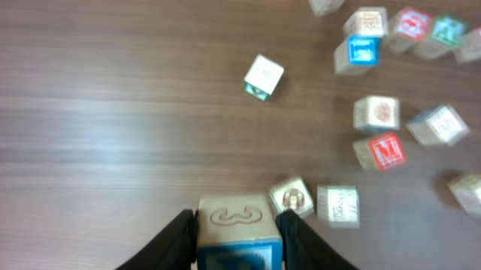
Quick check: the red-marked end cube at (386, 148) wider than 5cm?
no
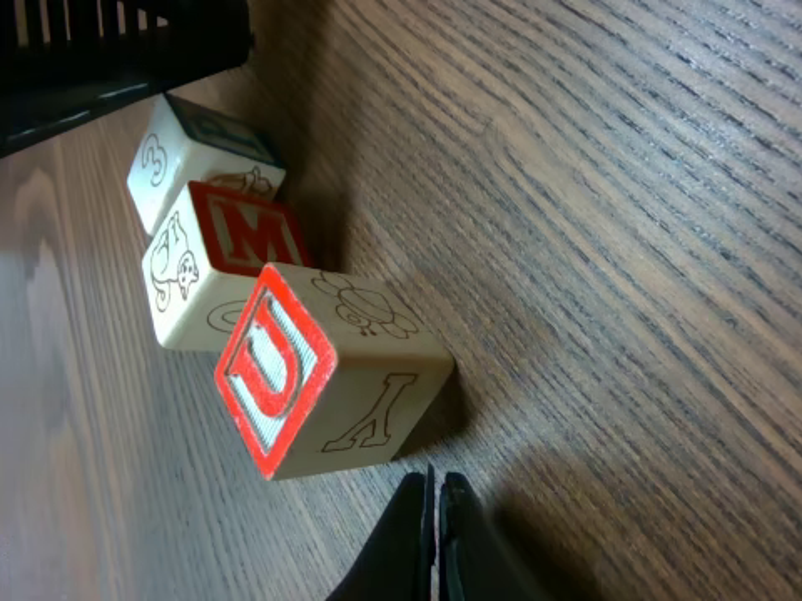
Quick check: the cat cube at (335, 366) wider than 2cm?
yes
